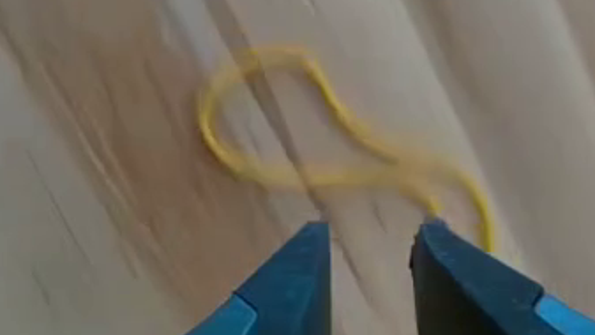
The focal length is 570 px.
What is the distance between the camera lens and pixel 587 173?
6.53 inches

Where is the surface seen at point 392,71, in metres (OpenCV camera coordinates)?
(0.025, -0.025, 0.147)

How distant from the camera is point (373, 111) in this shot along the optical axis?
14.7 cm

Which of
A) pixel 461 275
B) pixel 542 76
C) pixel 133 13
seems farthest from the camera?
pixel 542 76

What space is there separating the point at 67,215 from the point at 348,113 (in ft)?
0.233

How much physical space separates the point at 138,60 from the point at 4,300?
2.43 inches

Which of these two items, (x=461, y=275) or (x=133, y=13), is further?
(x=133, y=13)

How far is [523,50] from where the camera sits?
0.511 ft

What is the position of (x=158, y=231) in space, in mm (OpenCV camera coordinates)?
(-33, 15, 138)

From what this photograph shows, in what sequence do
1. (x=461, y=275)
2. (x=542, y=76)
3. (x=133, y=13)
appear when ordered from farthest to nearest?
(x=542, y=76) → (x=133, y=13) → (x=461, y=275)

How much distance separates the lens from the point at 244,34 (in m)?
0.137

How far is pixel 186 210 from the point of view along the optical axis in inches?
5.48

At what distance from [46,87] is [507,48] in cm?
11.7

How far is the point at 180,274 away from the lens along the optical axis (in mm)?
141

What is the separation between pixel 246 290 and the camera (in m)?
0.075

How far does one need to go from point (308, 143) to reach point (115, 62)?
49 mm

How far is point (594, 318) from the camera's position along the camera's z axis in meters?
0.173

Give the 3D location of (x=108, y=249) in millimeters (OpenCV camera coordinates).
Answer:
(-44, 19, 136)

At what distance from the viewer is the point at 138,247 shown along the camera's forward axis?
138mm

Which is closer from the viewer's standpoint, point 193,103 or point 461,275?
point 461,275
